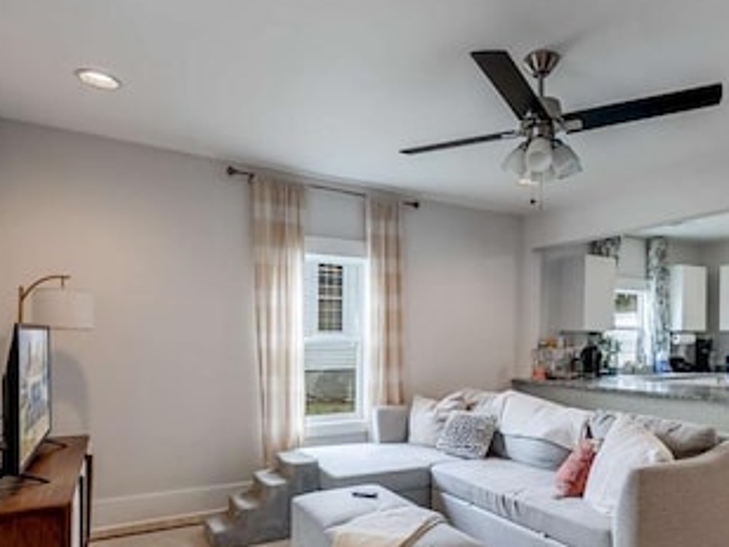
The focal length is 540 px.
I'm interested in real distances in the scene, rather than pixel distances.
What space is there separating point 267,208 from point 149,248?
2.84ft

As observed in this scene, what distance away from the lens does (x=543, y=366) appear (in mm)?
5067

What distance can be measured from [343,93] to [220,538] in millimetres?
2716

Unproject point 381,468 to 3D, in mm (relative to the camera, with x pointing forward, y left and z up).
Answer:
(3482, -134, -1329)

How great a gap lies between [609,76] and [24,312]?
11.7 ft

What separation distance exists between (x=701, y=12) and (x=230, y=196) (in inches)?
123

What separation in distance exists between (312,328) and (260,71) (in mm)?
2238

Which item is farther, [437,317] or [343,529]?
[437,317]

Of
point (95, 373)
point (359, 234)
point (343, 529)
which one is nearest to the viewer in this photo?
point (343, 529)

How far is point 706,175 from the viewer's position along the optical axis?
3.62 meters

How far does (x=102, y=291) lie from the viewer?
12.4ft

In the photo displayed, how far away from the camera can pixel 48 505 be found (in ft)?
6.48

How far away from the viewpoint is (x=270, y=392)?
159 inches

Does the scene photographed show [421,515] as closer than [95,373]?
Yes

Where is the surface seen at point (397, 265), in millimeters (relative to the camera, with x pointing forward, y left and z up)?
(4598, -321, 38)

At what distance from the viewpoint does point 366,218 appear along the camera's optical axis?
460cm

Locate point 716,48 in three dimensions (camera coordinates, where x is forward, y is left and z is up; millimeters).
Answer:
(2291, -1532, 956)

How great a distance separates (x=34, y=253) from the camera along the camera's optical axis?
11.9 feet

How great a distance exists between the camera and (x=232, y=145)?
12.6ft

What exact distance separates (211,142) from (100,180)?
2.51 ft

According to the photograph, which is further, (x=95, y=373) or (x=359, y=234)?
(x=359, y=234)

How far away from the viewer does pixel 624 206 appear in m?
4.24

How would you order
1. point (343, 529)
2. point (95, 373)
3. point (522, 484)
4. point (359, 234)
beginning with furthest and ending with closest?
point (359, 234) → point (95, 373) → point (522, 484) → point (343, 529)
